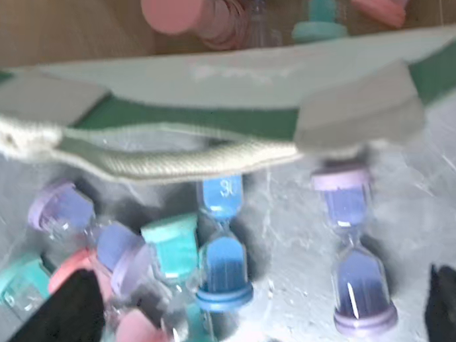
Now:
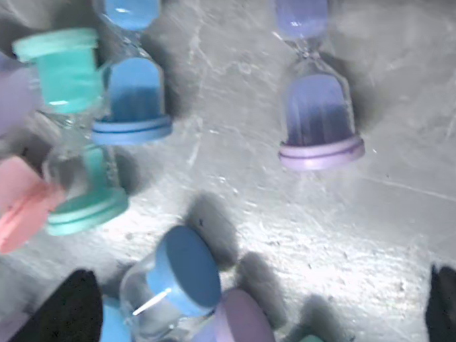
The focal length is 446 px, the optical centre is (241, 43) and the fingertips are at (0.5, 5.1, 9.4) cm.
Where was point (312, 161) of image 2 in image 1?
[359, 330]
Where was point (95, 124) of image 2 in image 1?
[198, 292]
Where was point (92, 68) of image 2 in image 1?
[194, 245]
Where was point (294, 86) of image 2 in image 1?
[343, 265]
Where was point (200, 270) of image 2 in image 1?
out of view
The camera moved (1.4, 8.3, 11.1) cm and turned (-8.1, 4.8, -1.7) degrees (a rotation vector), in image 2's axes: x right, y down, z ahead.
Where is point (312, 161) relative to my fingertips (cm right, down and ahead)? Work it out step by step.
In image 1: (359, 330)
Lens distortion: small, but non-square pixels can throw off triangulation
Depth ~ 22.2 cm
Right of the camera ~ 3.6 cm
Down from the camera ~ 5.5 cm
From the fingertips = (right, down, depth) - fingertips = (3.6, 5.5, 22.2) - (0.5, 5.1, 9.4) = (3.1, 0.4, 12.8) cm
Between the fingers? no
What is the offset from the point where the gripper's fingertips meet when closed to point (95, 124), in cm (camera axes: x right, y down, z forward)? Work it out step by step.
In image 1: (198, 292)
Lens distortion: small, but non-square pixels can throw off triangulation
Depth ~ 24.6 cm
Right of the camera ~ -8.1 cm
Down from the camera ~ 4.2 cm
From the fingertips = (right, down, depth) - fingertips = (-8.1, 4.2, 24.6) - (0.5, 5.1, 9.4) = (-8.6, -0.9, 15.2) cm
Between the fingers? no
